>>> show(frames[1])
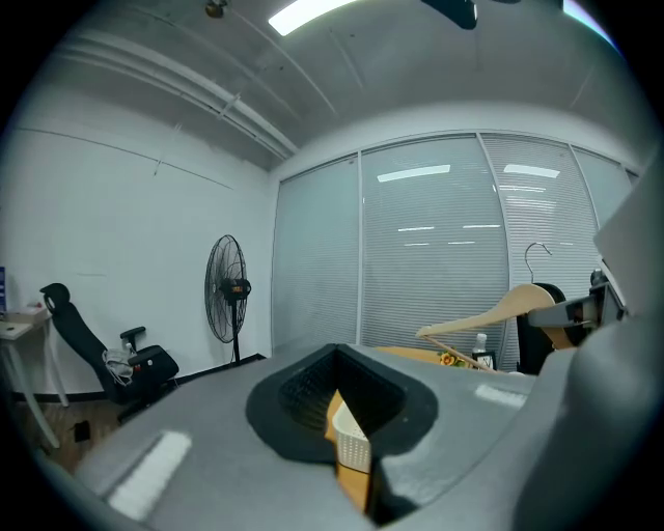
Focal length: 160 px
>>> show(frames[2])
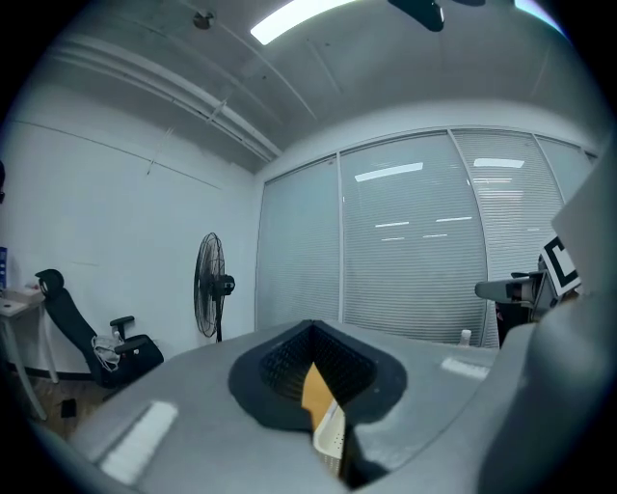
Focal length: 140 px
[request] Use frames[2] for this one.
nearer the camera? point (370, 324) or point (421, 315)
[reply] Point (421, 315)
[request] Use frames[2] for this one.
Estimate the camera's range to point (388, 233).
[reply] Approximately 99 centimetres
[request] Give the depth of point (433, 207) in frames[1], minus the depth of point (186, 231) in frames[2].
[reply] -24 centimetres
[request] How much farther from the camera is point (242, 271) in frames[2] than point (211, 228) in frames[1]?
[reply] 41 centimetres
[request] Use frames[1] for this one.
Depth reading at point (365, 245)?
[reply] Approximately 121 centimetres
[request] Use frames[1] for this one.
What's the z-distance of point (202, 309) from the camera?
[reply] Approximately 123 centimetres
